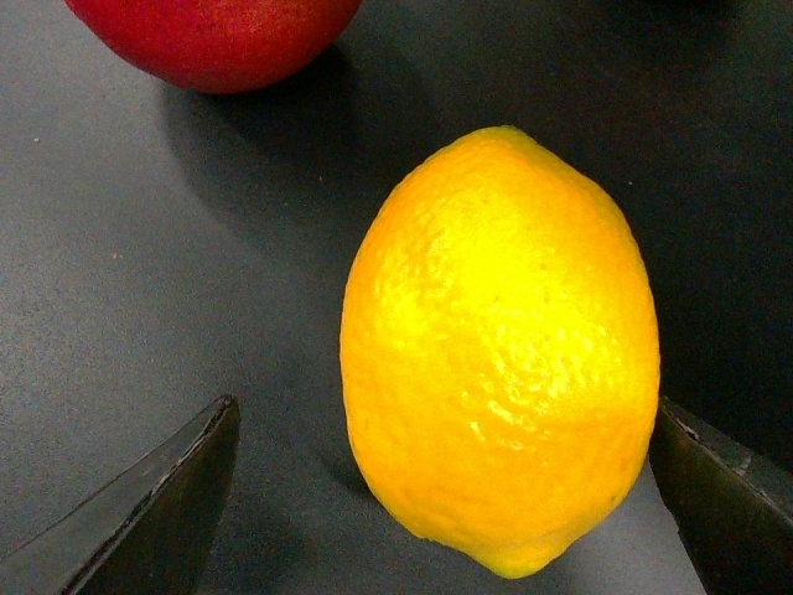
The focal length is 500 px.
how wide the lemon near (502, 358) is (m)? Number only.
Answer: 0.065
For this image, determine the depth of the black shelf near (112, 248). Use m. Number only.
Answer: 0.149
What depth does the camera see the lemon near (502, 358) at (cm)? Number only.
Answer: 7.8
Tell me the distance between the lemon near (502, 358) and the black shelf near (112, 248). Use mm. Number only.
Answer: 128
